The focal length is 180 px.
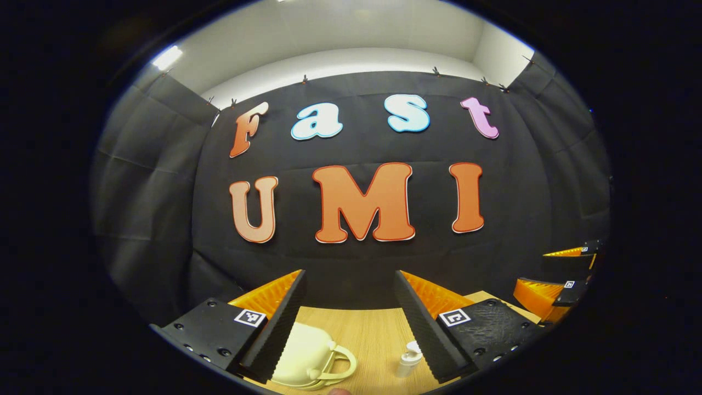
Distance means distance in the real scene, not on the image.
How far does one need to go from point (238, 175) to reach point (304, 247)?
20.79 inches

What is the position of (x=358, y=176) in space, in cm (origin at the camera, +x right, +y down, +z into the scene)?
(2.7, -11.0, 67.4)

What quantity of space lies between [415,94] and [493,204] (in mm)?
679

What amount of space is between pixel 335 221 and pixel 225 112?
1202 mm

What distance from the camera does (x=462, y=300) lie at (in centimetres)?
7.7

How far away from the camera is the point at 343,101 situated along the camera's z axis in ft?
2.340

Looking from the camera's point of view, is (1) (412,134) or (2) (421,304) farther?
(1) (412,134)

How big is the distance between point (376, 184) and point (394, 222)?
17.8cm

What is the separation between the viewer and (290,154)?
71.9 cm

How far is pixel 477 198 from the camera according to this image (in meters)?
0.567

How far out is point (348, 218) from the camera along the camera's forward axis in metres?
0.670

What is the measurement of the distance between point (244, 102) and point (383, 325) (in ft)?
5.238

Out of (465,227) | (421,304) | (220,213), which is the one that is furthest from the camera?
(220,213)

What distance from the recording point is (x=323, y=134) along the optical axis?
2.278ft

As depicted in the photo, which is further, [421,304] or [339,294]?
[339,294]

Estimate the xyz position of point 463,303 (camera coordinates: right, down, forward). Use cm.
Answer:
(6.9, 7.1, 7.4)

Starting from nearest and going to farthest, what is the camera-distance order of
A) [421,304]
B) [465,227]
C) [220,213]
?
[421,304]
[465,227]
[220,213]

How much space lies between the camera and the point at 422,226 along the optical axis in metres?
0.628

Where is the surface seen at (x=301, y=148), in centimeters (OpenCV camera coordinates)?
(-21.7, -25.9, 71.4)

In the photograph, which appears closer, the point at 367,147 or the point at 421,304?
the point at 421,304

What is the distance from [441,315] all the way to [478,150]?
773 mm

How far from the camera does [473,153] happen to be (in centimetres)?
58.0

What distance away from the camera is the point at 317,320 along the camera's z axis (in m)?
0.600
